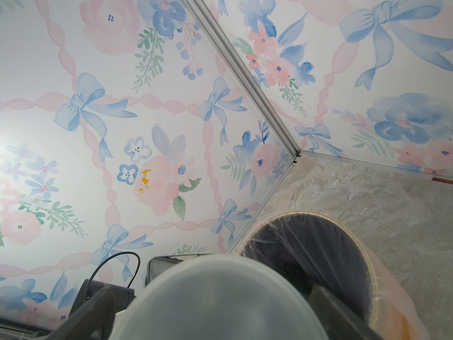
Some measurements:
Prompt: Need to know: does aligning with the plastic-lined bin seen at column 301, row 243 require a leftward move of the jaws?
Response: No.

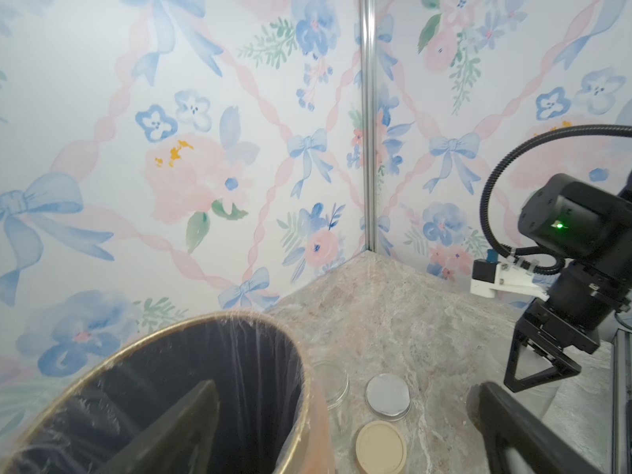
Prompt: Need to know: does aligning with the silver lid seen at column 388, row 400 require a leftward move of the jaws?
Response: No.

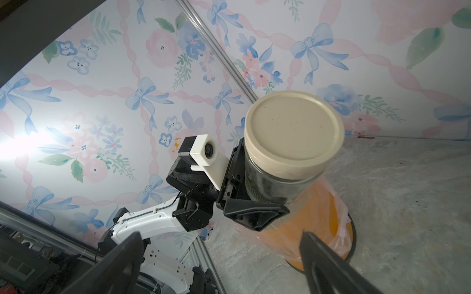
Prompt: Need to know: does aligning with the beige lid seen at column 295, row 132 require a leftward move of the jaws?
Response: No.

